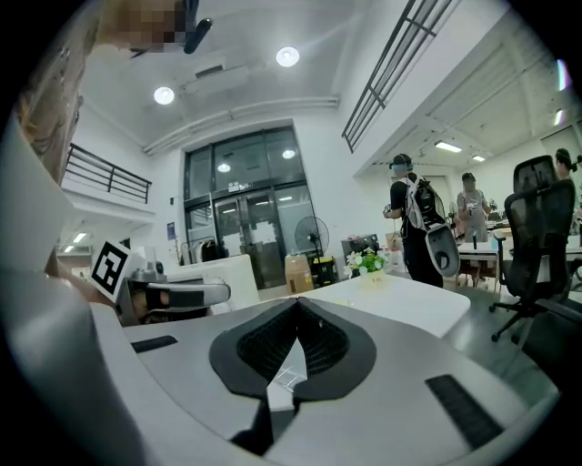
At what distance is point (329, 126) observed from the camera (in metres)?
3.274

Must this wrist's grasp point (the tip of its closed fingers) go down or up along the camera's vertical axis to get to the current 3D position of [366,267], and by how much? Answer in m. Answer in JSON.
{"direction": "down", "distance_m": 0.096}

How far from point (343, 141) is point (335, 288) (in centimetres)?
391.3

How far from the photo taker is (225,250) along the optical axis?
10.427 feet

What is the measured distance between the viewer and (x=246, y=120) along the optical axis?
3.146 meters

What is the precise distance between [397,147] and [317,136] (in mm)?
2011

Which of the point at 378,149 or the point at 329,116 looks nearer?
the point at 378,149

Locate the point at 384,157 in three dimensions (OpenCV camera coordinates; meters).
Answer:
(2.091, -1.850, 2.808)

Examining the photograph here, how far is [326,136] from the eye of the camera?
324.5 centimetres

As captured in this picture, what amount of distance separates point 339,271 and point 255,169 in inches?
131.28

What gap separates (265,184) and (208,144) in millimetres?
2403

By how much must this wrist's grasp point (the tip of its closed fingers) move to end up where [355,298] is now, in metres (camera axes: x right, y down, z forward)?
(0.237, 0.219, 0.402)

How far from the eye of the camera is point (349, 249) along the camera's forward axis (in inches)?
97.91

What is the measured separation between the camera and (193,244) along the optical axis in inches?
121.78

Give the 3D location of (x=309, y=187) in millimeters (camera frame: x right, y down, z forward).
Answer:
(260, -1062, 3185)

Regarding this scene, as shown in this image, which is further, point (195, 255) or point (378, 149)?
point (195, 255)

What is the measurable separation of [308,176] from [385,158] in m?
2.026

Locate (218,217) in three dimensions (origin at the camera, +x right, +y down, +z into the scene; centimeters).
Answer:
(-204.5, -37.0, 321.8)

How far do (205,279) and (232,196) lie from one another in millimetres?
3427

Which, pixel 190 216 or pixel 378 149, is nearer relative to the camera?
pixel 378 149

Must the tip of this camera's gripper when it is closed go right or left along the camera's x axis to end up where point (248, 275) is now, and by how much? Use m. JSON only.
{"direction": "left", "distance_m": 0.182}

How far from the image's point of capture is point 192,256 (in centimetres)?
307.2

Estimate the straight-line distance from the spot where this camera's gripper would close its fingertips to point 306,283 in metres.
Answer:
2.428

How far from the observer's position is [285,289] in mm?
3022

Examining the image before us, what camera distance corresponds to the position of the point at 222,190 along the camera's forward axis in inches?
125.07
